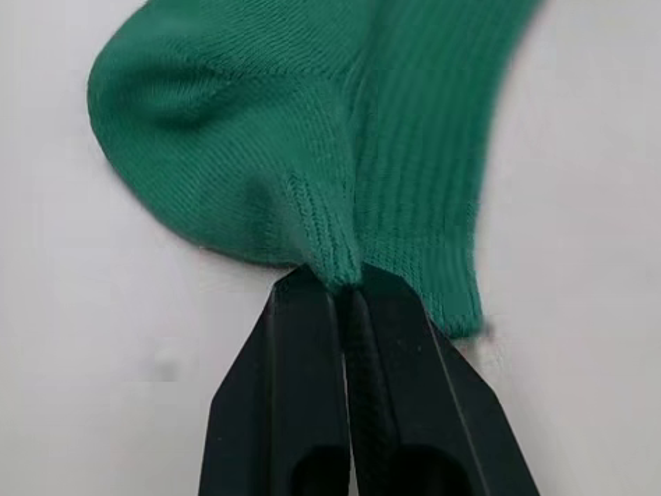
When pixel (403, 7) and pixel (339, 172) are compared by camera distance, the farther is pixel (403, 7).
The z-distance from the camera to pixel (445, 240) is 11 cm.
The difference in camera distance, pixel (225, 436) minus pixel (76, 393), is -3 cm.
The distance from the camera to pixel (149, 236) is 10 cm.
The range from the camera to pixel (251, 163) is 10 cm.
